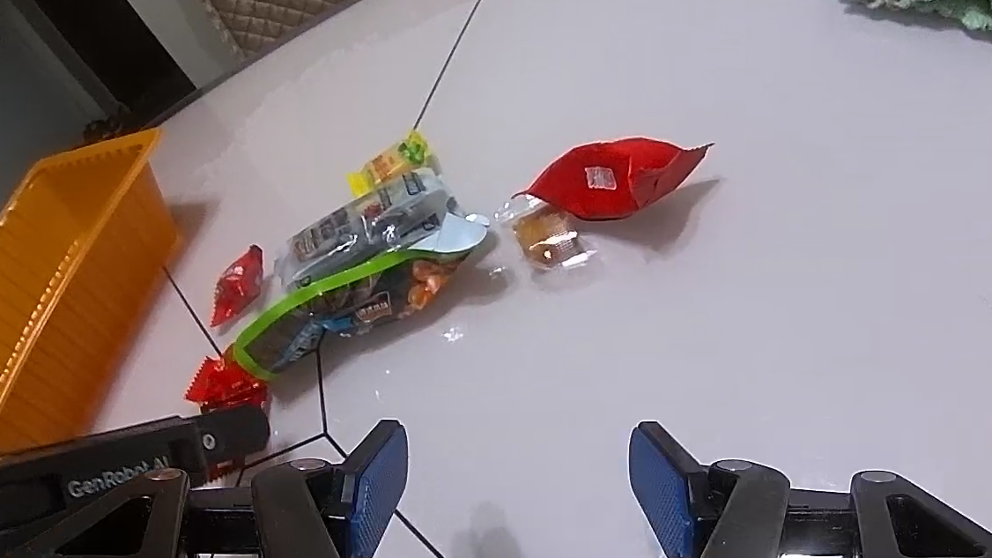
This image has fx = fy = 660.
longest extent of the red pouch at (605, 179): 2.6 in
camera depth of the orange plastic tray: 17.2 in
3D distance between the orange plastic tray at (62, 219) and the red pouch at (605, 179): 17.6 in
